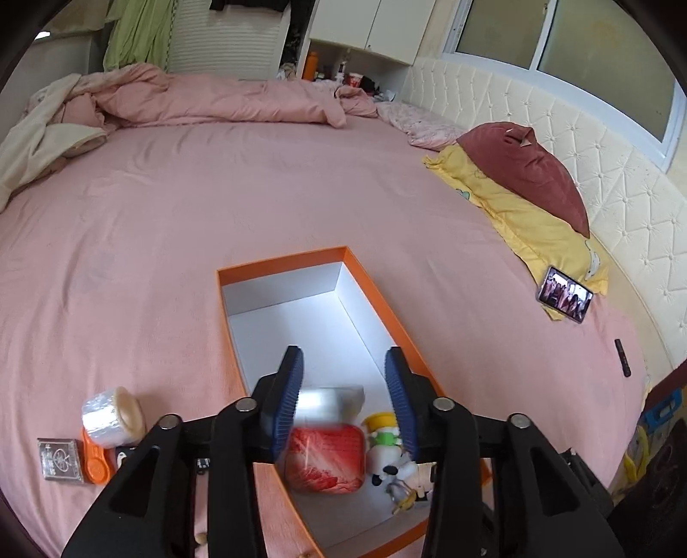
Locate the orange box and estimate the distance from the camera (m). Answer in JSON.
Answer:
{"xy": [387, 315], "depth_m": 0.222}

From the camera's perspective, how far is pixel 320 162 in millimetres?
553

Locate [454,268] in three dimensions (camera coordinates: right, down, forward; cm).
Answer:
(17.8, -3.0, 39.1)

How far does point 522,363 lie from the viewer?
0.952 feet

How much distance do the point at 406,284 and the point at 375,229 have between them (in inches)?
4.55

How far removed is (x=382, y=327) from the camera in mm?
233

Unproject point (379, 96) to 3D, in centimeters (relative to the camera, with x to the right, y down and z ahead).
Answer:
(25.0, -128.1, 141.1)

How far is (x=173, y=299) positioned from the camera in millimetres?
241

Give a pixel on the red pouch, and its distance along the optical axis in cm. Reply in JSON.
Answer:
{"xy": [326, 462], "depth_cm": 14.2}

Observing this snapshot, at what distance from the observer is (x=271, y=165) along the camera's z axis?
0.497 meters

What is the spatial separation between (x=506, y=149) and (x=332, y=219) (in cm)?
42.8

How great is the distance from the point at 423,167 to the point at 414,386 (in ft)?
2.556

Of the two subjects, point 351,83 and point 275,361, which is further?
point 351,83

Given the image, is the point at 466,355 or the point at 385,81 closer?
the point at 466,355

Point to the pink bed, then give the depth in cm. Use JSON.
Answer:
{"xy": [215, 206], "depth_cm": 36.2}

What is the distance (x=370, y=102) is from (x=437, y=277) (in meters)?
1.136

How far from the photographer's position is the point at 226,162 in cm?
47.4

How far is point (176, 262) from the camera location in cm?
27.5

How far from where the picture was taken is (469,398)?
24.1cm

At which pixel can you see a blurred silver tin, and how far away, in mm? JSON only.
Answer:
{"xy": [331, 401], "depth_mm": 155}
